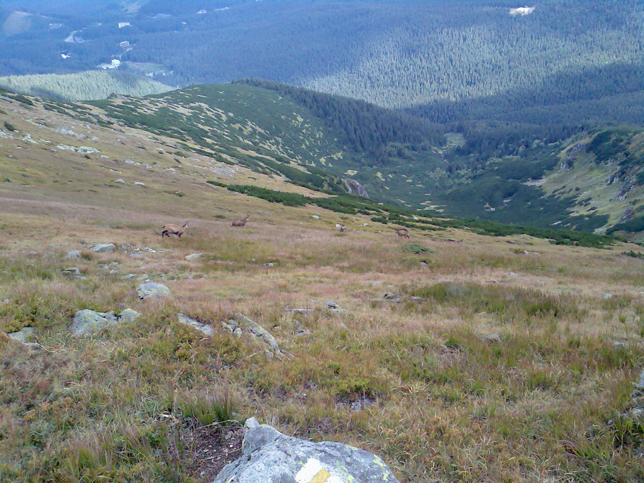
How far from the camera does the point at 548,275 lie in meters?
16.6

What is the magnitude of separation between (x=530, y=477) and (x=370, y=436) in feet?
5.28

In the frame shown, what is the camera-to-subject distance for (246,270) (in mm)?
14570

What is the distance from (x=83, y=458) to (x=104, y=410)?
0.92 m

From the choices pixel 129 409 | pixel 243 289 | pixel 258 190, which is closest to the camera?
pixel 129 409

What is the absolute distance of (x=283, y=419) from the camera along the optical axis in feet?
13.8

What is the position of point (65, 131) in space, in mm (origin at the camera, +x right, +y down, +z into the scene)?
(-35201, -15037, 46375)

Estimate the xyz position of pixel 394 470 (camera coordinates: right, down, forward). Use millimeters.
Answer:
(742, 2355, 3486)

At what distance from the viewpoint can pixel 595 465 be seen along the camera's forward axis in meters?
3.39

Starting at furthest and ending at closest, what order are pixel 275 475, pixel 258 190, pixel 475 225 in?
1. pixel 475 225
2. pixel 258 190
3. pixel 275 475

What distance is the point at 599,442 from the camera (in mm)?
3635

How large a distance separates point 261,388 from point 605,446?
13.3 feet

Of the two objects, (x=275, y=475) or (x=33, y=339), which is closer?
(x=275, y=475)

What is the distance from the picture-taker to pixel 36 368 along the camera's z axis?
15.9 ft

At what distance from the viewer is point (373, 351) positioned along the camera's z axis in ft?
19.9

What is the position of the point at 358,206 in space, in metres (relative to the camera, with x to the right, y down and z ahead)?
(6.47, -6.14, 59.53)

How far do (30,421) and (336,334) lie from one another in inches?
186

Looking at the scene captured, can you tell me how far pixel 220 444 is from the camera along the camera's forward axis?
378 cm

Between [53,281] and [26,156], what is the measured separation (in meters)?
35.0

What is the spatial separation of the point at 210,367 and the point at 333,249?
1564 centimetres

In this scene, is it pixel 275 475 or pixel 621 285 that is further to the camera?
pixel 621 285

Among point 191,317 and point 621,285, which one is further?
point 621,285

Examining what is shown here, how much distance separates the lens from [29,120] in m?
45.7
